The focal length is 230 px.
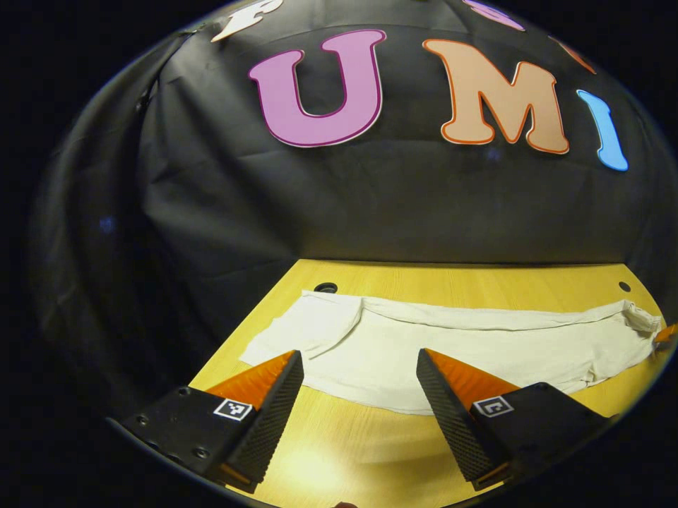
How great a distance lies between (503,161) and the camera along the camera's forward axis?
0.328m

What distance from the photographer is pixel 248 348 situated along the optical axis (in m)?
0.377

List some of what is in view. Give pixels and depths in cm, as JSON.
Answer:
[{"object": "cream trousers", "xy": [472, 345], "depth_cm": 30.2}]

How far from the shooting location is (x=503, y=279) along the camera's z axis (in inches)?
17.21

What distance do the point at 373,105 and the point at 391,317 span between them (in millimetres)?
463

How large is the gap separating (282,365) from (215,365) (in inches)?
13.29

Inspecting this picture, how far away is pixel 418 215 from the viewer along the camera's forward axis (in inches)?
18.43

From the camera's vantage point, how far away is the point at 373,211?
0.496 metres

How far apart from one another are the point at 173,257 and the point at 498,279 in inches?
38.47

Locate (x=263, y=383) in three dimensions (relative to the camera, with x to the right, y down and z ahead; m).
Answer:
(-0.043, 0.080, 0.101)

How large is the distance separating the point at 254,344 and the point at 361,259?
36.2 centimetres

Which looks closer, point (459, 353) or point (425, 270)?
point (459, 353)

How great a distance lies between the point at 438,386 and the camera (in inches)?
3.70

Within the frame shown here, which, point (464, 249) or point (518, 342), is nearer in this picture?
point (518, 342)

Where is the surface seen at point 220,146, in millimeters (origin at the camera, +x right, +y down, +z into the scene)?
(-319, -321, 475)

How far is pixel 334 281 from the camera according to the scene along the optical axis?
566 mm

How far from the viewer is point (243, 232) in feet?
2.024

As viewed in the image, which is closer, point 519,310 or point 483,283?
point 519,310
